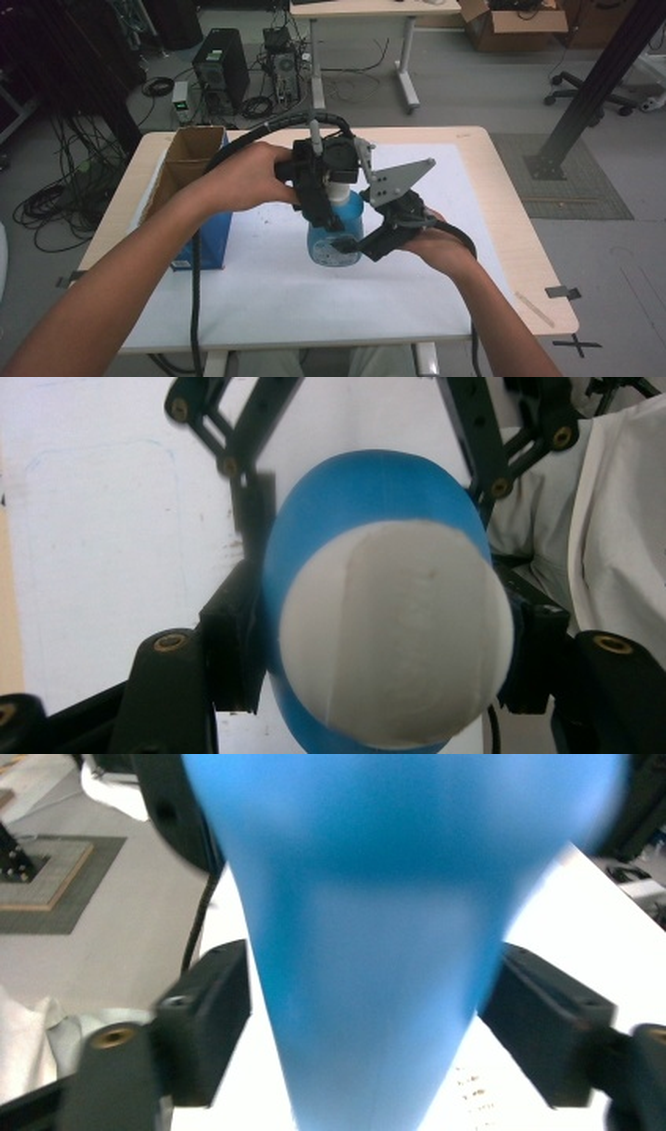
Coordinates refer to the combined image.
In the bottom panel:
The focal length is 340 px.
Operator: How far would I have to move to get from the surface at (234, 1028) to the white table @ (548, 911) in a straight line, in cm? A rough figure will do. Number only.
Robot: 46
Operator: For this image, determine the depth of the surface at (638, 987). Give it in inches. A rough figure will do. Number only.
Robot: 14
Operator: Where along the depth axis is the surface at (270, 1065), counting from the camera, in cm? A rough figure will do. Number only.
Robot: 28
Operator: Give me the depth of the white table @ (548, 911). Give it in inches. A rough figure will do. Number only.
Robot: 17
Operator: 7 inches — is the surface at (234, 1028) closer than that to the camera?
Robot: Yes.
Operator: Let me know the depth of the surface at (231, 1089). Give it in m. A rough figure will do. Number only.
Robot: 0.26
